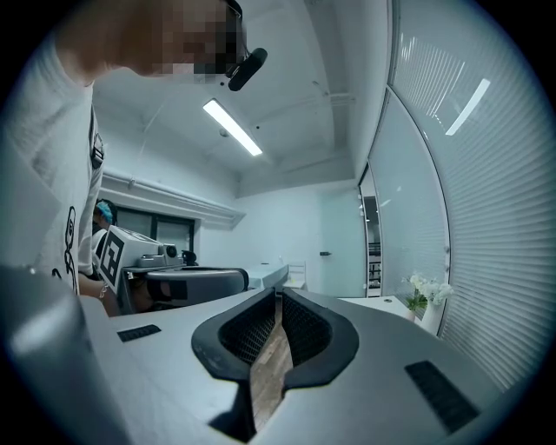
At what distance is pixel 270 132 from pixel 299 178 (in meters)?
1.19

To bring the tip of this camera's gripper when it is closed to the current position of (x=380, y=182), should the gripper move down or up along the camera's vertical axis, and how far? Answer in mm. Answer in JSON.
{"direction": "up", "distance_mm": 542}

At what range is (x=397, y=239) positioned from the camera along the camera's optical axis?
1013 mm

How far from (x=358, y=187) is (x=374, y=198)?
22.77 inches

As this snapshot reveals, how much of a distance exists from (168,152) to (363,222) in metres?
4.00

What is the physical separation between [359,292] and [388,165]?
2.32 meters

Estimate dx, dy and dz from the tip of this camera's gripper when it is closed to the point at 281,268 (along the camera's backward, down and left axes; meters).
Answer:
(-2.336, 0.793, -0.061)

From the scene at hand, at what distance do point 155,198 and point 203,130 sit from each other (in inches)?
61.58

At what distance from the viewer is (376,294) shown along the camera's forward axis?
2230 mm

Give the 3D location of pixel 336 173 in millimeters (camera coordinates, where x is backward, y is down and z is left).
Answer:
(-2662, -1122, -1280)

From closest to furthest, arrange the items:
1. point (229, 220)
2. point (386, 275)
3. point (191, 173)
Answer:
point (386, 275)
point (191, 173)
point (229, 220)

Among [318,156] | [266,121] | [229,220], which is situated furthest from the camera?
[229,220]

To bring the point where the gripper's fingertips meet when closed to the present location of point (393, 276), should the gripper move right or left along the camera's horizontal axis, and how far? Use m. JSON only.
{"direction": "right", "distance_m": 1.193}

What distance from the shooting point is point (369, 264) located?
2.43 m

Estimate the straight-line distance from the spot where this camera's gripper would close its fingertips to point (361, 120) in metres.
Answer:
2.21

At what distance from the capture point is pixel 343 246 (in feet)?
7.97

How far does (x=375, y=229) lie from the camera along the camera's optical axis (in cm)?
282.5

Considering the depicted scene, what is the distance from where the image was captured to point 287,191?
3.04 meters

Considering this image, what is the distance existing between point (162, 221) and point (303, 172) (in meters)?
3.23

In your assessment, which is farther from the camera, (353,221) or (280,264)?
(280,264)

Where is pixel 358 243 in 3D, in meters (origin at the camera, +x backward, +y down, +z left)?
(-2.329, 0.374, -1.553)

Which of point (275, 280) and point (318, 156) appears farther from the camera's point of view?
point (318, 156)

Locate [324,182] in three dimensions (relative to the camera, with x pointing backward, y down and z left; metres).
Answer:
(-2.740, -0.930, -1.013)

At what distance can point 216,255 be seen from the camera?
3.00 meters

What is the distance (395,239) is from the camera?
1.04 meters

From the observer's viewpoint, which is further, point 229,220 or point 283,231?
point 229,220

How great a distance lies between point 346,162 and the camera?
2610 millimetres
